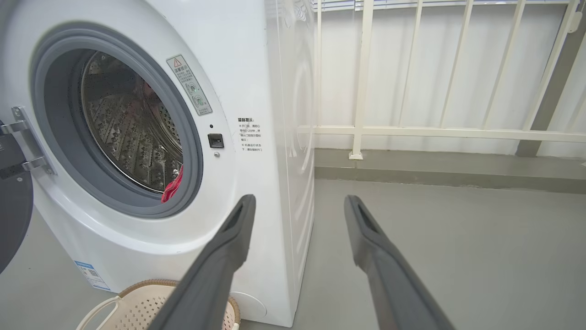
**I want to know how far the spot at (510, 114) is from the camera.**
about 99.7 cm

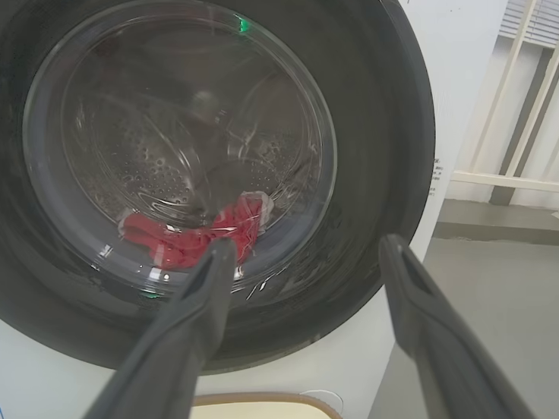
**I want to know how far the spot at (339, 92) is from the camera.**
about 32.9 cm

